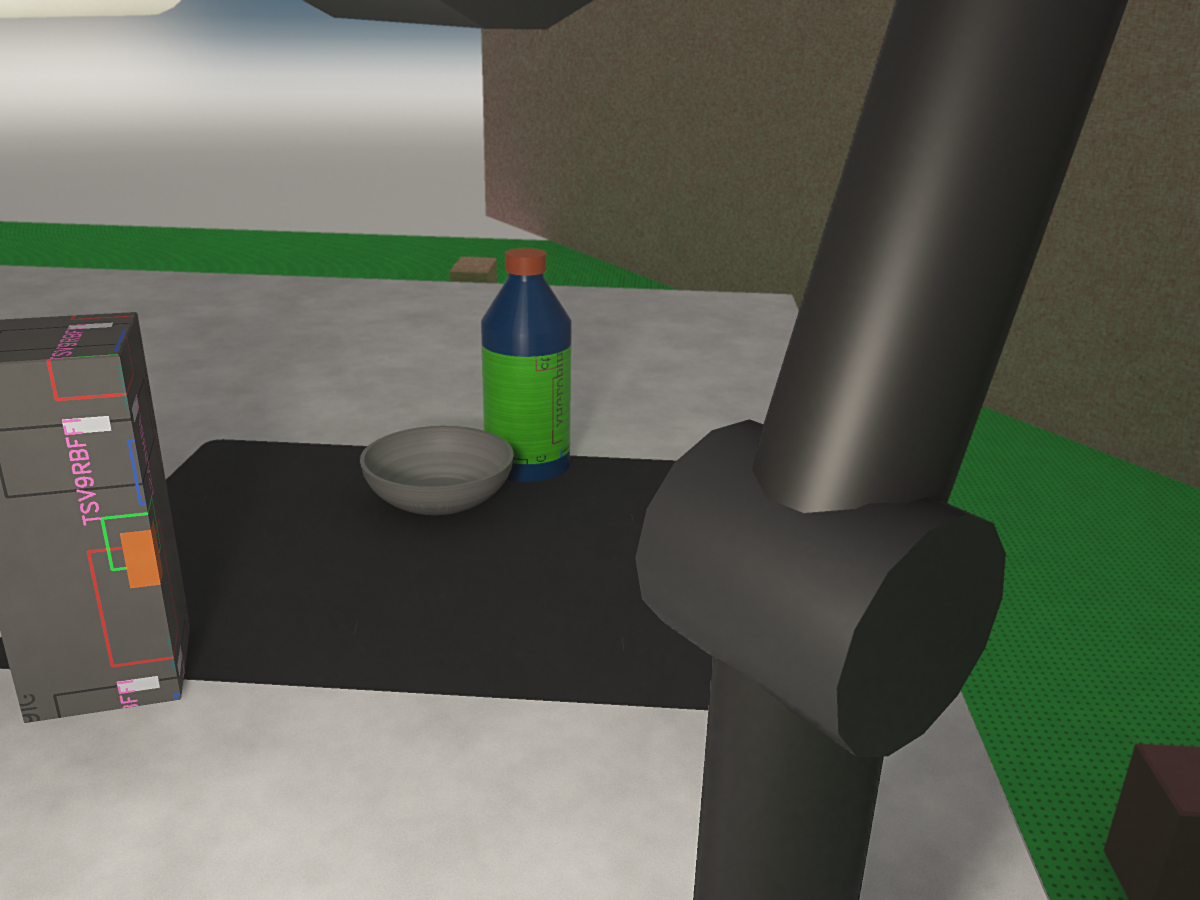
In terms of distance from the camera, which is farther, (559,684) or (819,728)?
(559,684)

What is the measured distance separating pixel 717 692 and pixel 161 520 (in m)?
0.359

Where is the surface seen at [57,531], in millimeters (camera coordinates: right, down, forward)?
(-258, 39, 485)

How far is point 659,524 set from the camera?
0.930 ft

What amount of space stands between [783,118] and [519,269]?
3.130 meters

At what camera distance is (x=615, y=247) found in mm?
4658

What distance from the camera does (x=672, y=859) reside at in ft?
1.472

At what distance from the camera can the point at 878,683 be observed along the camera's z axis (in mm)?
250

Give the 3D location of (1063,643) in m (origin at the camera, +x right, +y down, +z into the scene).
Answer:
(0.904, 0.378, 1.990)

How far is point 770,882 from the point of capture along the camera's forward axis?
29.8 cm

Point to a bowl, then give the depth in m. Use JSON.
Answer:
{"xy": [437, 466], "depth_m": 0.790}

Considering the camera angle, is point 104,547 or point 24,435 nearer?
point 24,435

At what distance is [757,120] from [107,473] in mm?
3550

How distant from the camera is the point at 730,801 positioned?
0.296m

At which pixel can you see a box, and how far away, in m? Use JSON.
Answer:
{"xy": [85, 521], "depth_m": 0.487}

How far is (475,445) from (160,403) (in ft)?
1.086

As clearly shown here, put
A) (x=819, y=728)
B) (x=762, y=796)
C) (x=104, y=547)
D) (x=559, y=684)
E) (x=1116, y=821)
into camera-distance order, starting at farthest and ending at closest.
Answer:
(x=1116, y=821), (x=559, y=684), (x=104, y=547), (x=762, y=796), (x=819, y=728)

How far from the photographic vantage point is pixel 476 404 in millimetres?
937

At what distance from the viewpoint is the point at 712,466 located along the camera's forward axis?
0.282 m
